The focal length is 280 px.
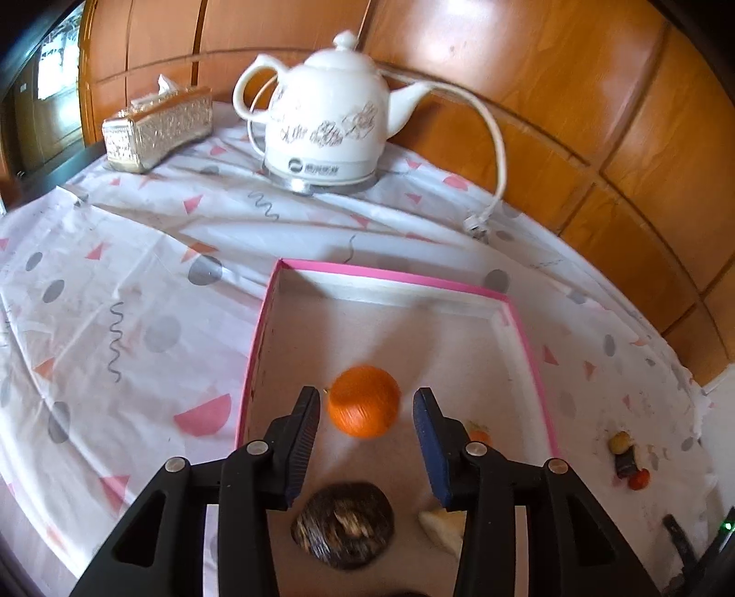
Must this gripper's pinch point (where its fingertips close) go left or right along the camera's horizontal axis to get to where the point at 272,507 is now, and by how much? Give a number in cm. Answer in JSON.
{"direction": "left", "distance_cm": 2.4}

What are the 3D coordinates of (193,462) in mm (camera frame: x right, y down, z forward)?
(-95, 78, 120)

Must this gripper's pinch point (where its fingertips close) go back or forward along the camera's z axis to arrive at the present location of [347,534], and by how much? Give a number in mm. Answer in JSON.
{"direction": "back", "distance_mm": 33}

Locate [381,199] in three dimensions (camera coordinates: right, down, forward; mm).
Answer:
(19, -142, 312)

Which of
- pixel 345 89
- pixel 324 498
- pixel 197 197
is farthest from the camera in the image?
pixel 197 197

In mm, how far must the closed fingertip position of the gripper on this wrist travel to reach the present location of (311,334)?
69

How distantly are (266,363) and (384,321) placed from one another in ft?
0.29

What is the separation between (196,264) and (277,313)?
8.8cm

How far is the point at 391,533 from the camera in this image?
0.349 feet

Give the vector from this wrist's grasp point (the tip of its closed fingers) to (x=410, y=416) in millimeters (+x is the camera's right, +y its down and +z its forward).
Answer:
(28, 25, 36)

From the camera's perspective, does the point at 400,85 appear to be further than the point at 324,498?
Yes

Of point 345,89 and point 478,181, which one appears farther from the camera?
point 478,181

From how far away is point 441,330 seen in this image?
0.698 ft

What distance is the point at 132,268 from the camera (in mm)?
180

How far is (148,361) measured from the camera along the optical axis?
14.6 cm

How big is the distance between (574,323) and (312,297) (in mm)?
304

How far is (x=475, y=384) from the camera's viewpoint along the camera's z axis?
0.627 ft

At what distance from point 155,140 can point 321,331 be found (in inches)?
15.21

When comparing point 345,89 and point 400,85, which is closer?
point 345,89

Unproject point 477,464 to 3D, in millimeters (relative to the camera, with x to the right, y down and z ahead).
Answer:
(31, 40, 66)

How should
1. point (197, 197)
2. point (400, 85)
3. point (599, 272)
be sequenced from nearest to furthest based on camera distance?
point (197, 197), point (400, 85), point (599, 272)

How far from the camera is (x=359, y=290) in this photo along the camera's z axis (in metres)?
0.20

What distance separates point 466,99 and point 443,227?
0.721 feet

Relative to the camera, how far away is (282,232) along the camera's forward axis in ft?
0.76

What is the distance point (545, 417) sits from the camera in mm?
158

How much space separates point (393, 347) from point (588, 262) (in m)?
0.40

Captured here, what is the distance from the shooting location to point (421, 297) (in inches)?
8.37
